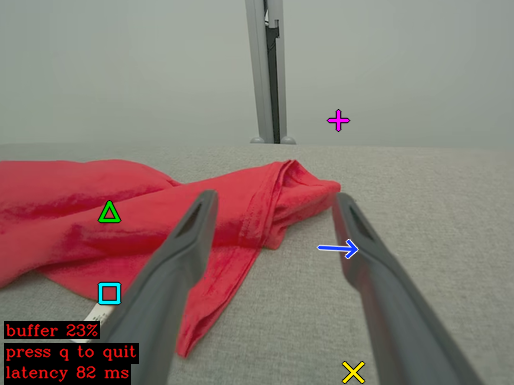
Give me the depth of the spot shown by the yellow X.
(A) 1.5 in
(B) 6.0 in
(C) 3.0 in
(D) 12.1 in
(B) 6.0 in

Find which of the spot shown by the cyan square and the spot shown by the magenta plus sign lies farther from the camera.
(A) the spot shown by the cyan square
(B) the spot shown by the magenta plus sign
(B) the spot shown by the magenta plus sign

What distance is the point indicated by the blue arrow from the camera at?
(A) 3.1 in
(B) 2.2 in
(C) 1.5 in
(A) 3.1 in

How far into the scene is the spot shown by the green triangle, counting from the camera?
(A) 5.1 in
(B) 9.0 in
(B) 9.0 in

